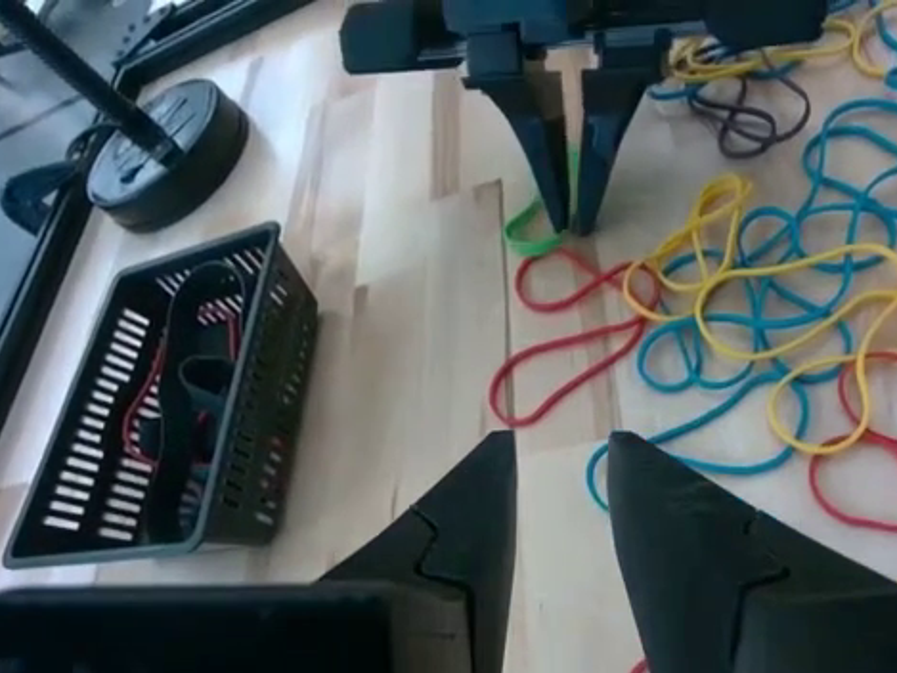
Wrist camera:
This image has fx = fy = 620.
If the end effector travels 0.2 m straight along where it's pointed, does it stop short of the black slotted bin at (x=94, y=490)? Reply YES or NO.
NO.

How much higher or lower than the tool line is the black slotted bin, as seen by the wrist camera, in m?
down by 0.106

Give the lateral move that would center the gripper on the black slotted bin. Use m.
left by 0.205

